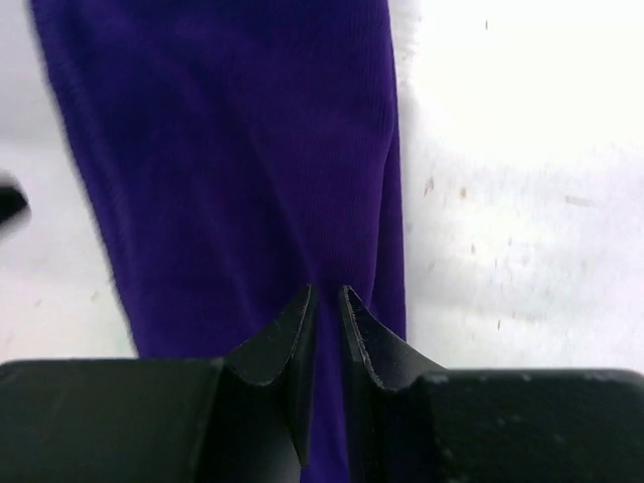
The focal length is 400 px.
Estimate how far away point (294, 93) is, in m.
0.158
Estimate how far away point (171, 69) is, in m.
0.162
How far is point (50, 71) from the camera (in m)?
0.173
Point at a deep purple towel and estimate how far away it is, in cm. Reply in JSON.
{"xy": [231, 125], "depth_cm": 16.7}
